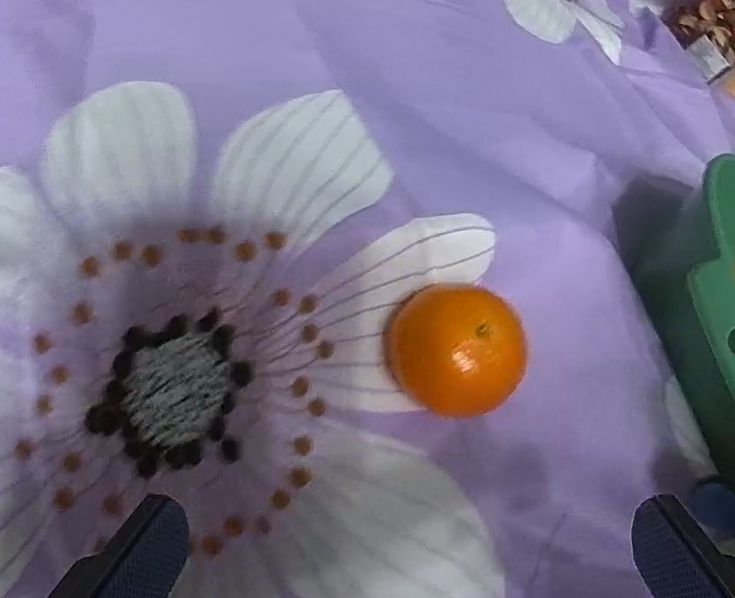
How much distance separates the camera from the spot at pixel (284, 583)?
The spot at pixel (284, 583) lies at roughly 15 centimeters from the camera.

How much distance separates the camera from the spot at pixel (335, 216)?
The spot at pixel (335, 216) lies at roughly 18 centimeters from the camera.

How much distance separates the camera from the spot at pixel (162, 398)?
The spot at pixel (162, 398) lies at roughly 15 centimeters from the camera.

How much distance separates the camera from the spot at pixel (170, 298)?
The spot at pixel (170, 298) lies at roughly 15 centimeters from the camera.

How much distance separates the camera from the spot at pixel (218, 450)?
The spot at pixel (218, 450) lies at roughly 16 centimeters from the camera.

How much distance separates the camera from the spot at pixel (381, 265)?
The spot at pixel (381, 265) lies at roughly 19 centimeters from the camera.

